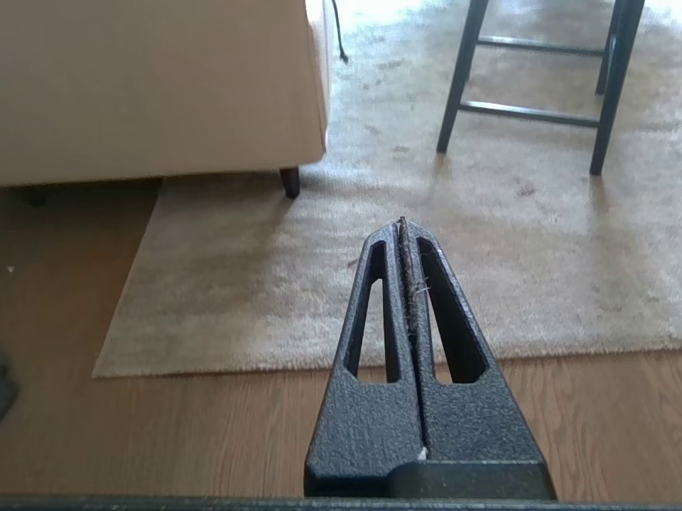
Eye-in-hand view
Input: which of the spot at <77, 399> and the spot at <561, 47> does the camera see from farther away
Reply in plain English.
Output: Out of the spot at <77, 399> and the spot at <561, 47>, the one further from the camera is the spot at <561, 47>.
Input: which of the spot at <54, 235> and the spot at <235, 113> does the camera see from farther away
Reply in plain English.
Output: Out of the spot at <54, 235> and the spot at <235, 113>, the one further from the camera is the spot at <54, 235>.
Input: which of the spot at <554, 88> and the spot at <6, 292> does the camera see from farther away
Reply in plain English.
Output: Out of the spot at <554, 88> and the spot at <6, 292>, the one further from the camera is the spot at <554, 88>.
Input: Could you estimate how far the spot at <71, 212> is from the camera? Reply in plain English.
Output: The camera is separated from the spot at <71, 212> by 115.7 cm.
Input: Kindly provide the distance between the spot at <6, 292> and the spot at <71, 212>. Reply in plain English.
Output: Measured point to point, the spot at <6, 292> and the spot at <71, 212> are 24.0 cm apart.
